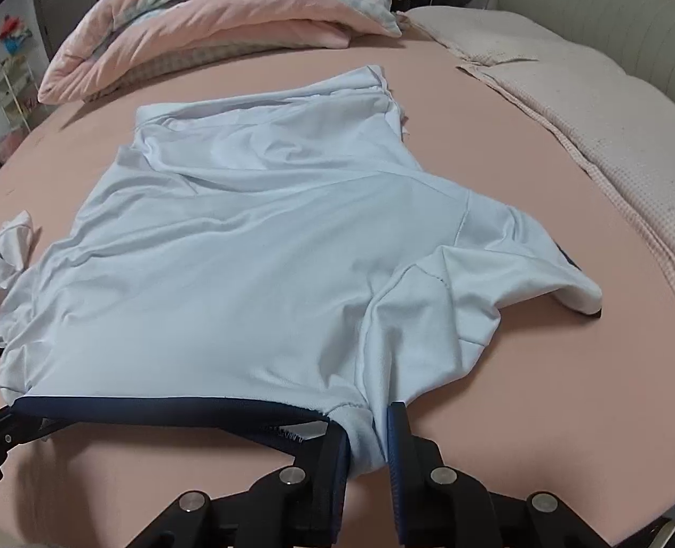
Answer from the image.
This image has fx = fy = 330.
**Question:** How much distance separates the camera from the point at (316, 52)? A rough figure will do.
**Answer:** Roughly 22 inches from the viewpoint.

**Question:** Looking at this photo, what's the depth of the point at (646, 213)? A rough figure will do.
**Answer:** 8 inches, roughly.

**Question:** Depth reading at the point at (157, 302)? A rough figure will do.
**Answer:** The camera is 7 inches from the point at (157, 302).

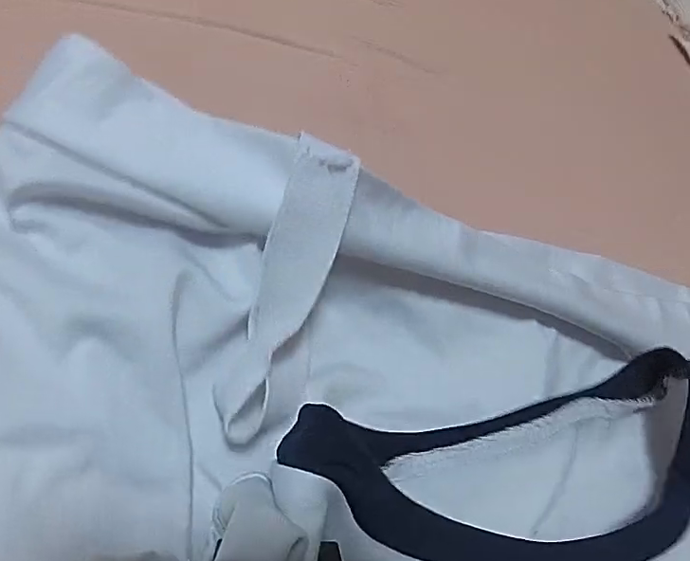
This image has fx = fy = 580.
**Question:** How much distance separates the camera from the point at (578, 117)? A rough figure will do.
**Answer:** Roughly 13 inches from the viewpoint.

**Question:** Looking at this photo, what's the depth of the point at (27, 328)? A rough figure will do.
**Answer:** 5 inches, roughly.

**Question:** Depth reading at the point at (525, 515)? A rough figure will do.
**Answer:** The camera is 7 inches from the point at (525, 515).

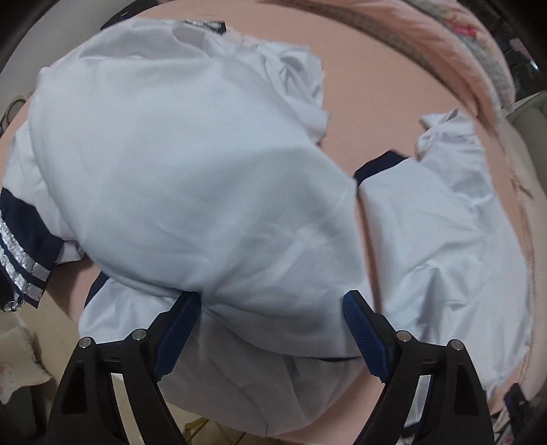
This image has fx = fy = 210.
**Question:** How much distance separates the camera from the point at (188, 250)? A rough figure will do.
**Answer:** Roughly 3 inches from the viewpoint.

**Question:** Looking at this photo, what's the depth of the point at (332, 63)? A rough figure will do.
**Answer:** 10 inches, roughly.

**Question:** Depth reading at the point at (329, 155)? A rough figure will do.
**Answer:** The camera is 7 inches from the point at (329, 155).

